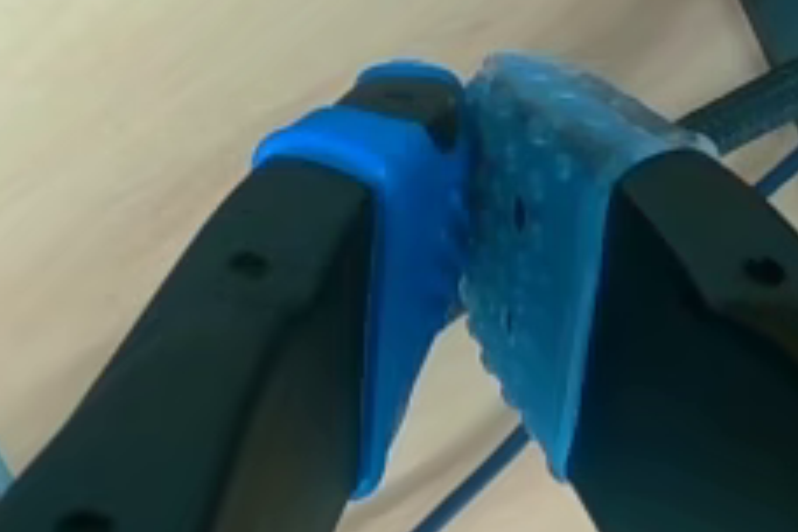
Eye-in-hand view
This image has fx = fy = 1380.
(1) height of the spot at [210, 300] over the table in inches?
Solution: 11.0
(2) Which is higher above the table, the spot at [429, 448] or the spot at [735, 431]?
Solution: spot at [735, 431]
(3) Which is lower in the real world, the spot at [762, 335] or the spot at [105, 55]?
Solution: spot at [105, 55]
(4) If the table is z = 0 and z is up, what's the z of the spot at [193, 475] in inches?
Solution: 11.6
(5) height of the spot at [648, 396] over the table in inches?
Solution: 10.8
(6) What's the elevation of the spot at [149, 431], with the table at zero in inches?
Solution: 11.5
